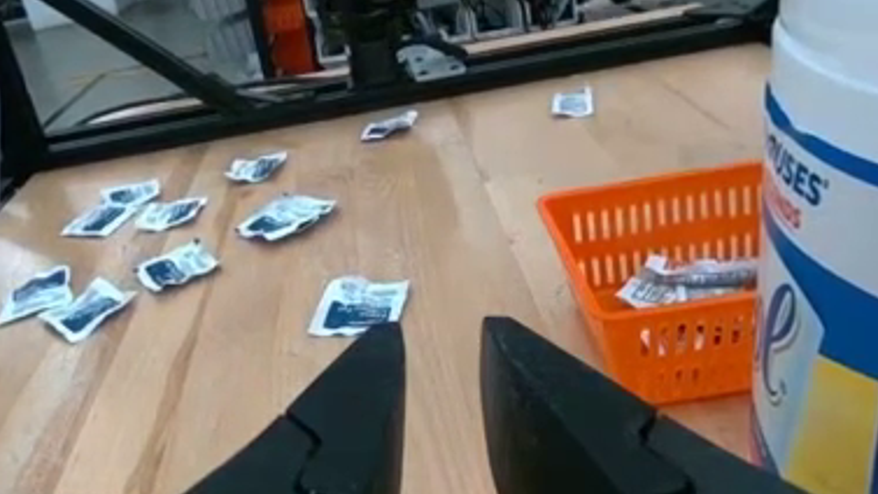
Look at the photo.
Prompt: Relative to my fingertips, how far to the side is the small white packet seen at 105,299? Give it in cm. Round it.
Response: left: 17 centimeters

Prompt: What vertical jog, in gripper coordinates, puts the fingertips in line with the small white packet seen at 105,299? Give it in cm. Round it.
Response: down: 16 centimeters

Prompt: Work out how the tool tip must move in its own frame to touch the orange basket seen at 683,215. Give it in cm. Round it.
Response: right: 15 centimeters / down: 7 centimeters / forward: 26 centimeters

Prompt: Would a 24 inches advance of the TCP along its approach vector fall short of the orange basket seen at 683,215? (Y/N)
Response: N

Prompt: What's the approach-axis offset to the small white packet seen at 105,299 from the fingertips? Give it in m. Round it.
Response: about 0.34 meters

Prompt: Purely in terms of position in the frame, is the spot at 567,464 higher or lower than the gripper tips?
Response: lower

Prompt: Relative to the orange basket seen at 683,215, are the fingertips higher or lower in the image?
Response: lower

